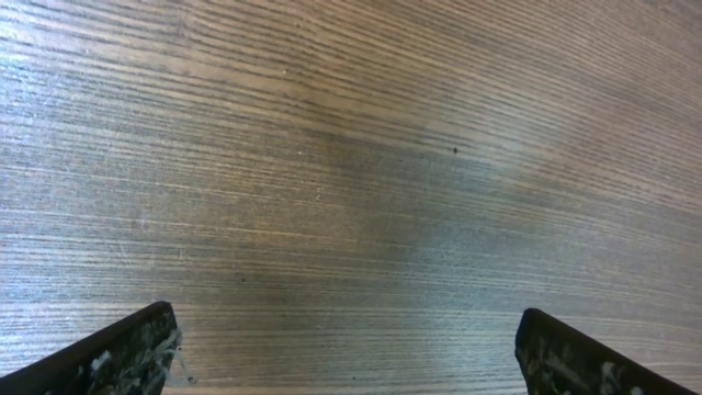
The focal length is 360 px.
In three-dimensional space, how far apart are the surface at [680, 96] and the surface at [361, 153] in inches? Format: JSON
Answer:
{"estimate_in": 8.2}
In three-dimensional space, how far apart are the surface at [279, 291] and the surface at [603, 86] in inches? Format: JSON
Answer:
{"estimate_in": 7.9}
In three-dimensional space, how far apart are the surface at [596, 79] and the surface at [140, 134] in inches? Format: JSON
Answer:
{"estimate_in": 8.7}
